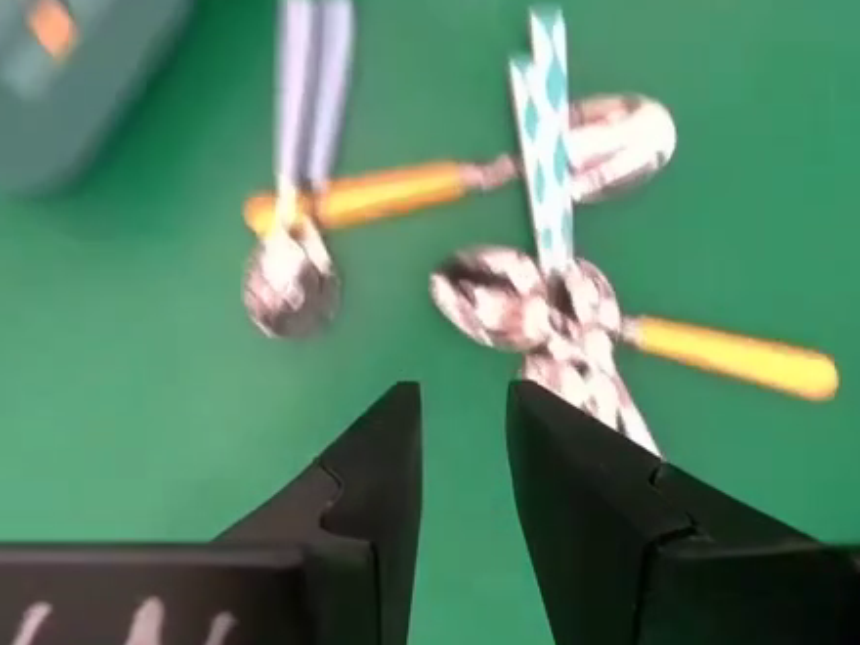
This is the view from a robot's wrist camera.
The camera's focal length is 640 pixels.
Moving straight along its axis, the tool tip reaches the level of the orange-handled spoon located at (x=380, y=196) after 18.7 centimeters.
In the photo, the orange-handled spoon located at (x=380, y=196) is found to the left of the gripper.
